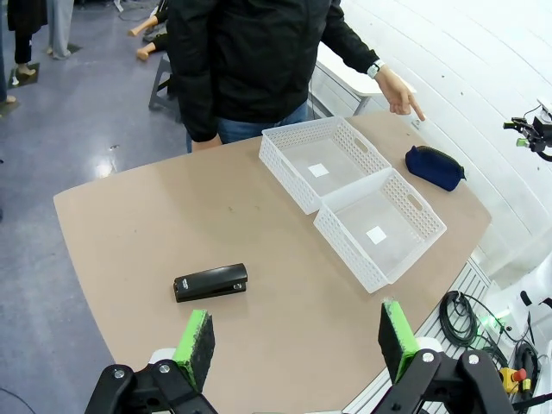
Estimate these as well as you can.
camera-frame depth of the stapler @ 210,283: 18 inches
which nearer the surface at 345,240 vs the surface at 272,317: the surface at 272,317
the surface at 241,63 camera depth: 25 inches
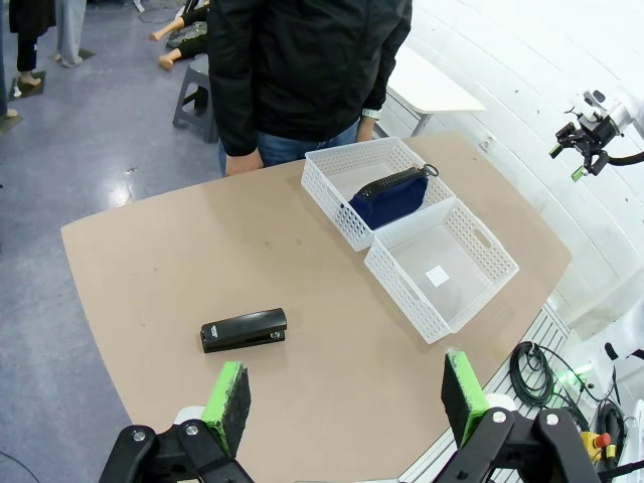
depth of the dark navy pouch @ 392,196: 28 inches
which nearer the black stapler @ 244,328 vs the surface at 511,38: the black stapler @ 244,328
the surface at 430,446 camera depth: 20 inches
